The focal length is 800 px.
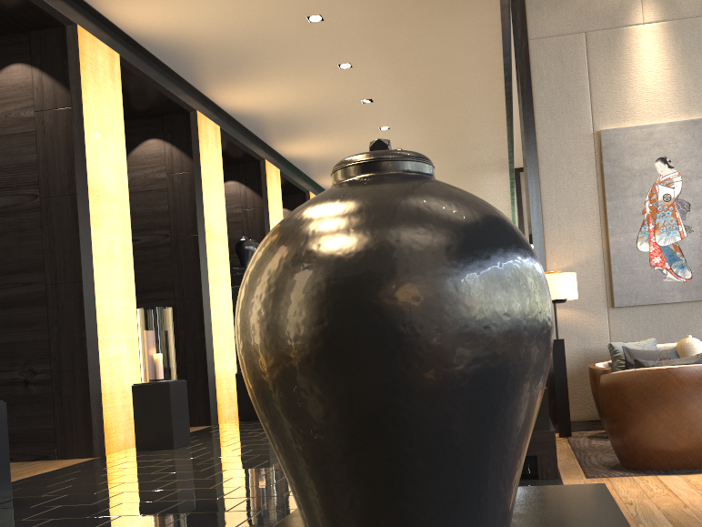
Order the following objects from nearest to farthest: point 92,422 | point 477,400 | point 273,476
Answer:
point 477,400 → point 273,476 → point 92,422

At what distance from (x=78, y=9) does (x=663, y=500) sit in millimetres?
7071

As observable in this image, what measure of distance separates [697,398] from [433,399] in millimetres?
4123

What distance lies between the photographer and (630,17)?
22.7ft

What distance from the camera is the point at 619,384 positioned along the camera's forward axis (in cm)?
451

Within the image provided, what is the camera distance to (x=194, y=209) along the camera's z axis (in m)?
10.8

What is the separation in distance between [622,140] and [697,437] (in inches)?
125

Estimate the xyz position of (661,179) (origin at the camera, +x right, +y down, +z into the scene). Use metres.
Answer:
(2.59, -0.70, 6.70)

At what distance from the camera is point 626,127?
680 cm

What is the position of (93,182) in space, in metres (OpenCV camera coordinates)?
(-2.51, -0.78, 8.06)

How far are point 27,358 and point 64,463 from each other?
3.77ft

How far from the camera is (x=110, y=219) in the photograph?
8305 mm

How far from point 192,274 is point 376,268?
10.2 m

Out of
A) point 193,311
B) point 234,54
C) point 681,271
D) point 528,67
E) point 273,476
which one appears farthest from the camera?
point 193,311

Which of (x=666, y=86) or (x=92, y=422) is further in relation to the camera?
(x=92, y=422)

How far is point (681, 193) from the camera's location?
666 cm

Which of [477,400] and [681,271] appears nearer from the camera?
[477,400]

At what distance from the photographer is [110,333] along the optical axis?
803 centimetres

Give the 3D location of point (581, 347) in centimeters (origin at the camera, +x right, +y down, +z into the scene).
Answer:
(196, 71, 673)

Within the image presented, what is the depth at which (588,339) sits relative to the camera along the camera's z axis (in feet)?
22.1

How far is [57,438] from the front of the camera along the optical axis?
25.1 feet

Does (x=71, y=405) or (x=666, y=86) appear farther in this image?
(x=71, y=405)

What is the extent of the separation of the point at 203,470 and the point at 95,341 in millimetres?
2316
